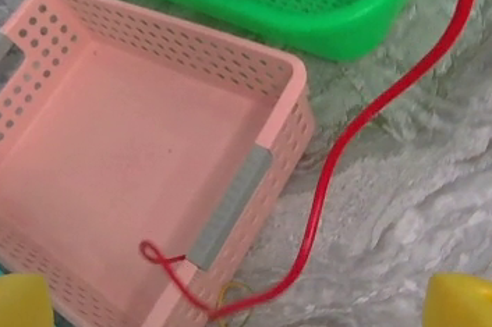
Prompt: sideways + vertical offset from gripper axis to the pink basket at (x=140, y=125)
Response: The alignment correction needed for the pink basket at (x=140, y=125) in the gripper's own frame is 83 mm to the left and 156 mm down.

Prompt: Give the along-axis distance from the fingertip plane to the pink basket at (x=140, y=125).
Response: Estimated 353 mm.

